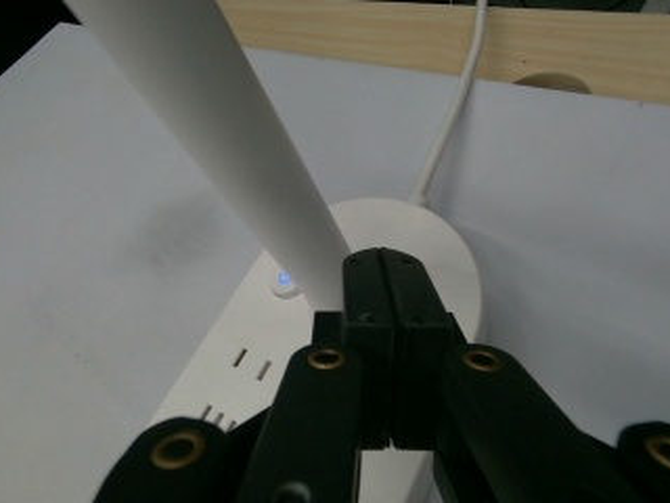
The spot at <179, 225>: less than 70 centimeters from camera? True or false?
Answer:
true
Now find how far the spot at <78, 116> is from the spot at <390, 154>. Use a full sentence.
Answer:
As the crow flies, the spot at <390, 154> to the spot at <78, 116> is 29.4 centimeters.
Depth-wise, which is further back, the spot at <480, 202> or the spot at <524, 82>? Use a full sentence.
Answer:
Out of the spot at <480, 202> and the spot at <524, 82>, the one further from the camera is the spot at <524, 82>.
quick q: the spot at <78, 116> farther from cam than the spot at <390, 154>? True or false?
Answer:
true
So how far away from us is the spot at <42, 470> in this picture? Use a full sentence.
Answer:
Relative to the camera, the spot at <42, 470> sits at a depth of 21.2 centimeters.
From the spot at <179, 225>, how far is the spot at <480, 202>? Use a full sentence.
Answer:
As the crow flies, the spot at <179, 225> to the spot at <480, 202> is 17.1 centimeters.
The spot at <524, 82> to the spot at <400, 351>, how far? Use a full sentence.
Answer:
The vector from the spot at <524, 82> to the spot at <400, 351> has a length of 24.7 centimeters.
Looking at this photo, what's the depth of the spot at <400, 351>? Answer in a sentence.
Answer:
The camera's distance to the spot at <400, 351> comes out to 7.4 centimeters.
